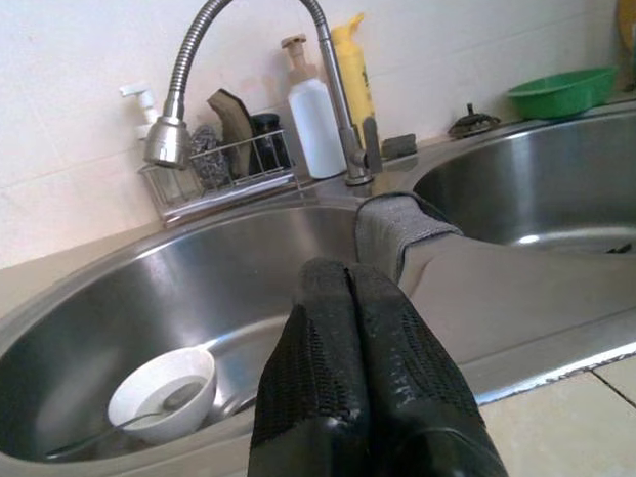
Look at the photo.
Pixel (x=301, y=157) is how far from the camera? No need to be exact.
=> around 592mm
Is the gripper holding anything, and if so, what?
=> No, the gripper's black fingers are closed together with nothing visible between them.
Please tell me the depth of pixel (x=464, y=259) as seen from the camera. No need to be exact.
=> around 287mm
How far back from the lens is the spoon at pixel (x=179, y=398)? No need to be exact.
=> around 451mm
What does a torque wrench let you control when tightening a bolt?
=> It lets you control how much turning force is applied to the bolt.
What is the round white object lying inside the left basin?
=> A bowl
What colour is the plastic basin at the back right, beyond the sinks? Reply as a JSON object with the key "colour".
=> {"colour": "green"}
